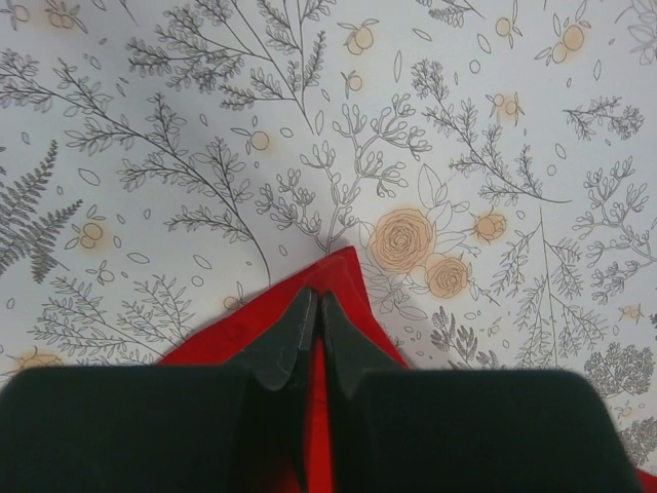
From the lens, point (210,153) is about 19.5 cm away.
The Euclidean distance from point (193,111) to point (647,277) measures 31.2 cm.
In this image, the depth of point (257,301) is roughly 22.2 cm.
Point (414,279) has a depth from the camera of 24.1 cm.
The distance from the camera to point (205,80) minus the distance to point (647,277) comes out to -9.3 cm.
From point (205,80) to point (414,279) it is 15.6 cm.
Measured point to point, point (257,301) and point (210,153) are 8.2 cm apart.
